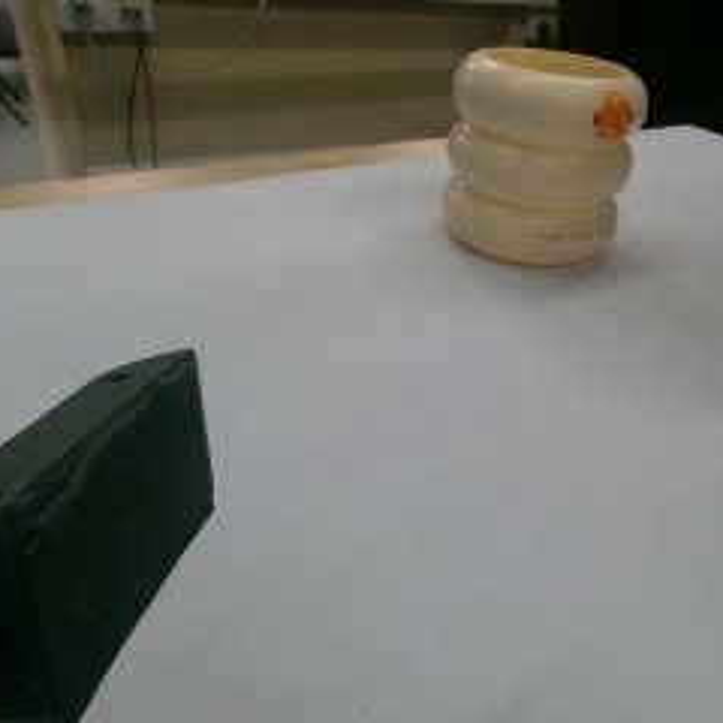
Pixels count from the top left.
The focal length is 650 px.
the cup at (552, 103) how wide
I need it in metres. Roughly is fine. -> I'd put it at 0.10 metres.
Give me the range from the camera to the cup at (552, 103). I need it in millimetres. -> Roughly 310 millimetres.
